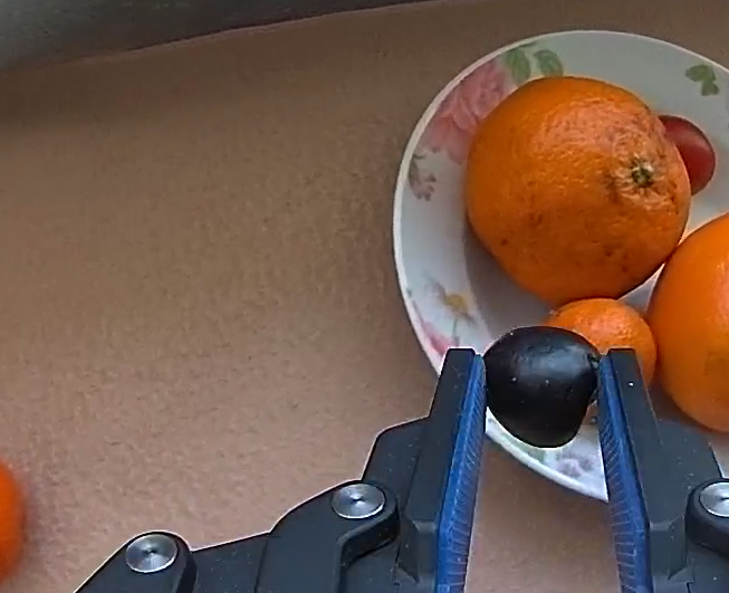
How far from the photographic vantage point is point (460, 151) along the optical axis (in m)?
0.221

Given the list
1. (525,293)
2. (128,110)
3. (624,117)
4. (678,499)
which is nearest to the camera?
(678,499)

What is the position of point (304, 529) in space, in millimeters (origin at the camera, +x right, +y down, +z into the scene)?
(-8, 28, 81)

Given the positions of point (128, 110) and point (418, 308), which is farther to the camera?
point (128, 110)

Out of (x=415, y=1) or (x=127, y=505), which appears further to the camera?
(x=415, y=1)

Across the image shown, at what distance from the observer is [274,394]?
21.3 cm

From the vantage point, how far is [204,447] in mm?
206

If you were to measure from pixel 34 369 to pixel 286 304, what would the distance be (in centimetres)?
9.0

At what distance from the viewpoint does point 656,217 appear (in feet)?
0.595

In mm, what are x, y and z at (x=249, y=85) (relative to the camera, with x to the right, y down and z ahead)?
(-46, -78, 252)

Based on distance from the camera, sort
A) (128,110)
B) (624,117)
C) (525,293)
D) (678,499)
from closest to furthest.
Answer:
(678,499) → (624,117) → (525,293) → (128,110)

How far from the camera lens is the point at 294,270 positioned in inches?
8.98

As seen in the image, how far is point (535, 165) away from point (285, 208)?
0.302 feet

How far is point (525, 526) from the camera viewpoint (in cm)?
20.1

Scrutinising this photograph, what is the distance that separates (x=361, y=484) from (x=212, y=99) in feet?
0.639

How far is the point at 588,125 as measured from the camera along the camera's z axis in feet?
0.596

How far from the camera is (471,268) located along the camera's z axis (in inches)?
8.18

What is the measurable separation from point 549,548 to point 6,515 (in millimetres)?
158

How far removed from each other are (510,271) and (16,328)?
0.541ft

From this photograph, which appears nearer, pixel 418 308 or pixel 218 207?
pixel 418 308

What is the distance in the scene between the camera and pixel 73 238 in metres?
0.226

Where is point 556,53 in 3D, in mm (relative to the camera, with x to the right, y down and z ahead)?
(70, -91, 240)

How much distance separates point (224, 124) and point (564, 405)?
0.174 metres
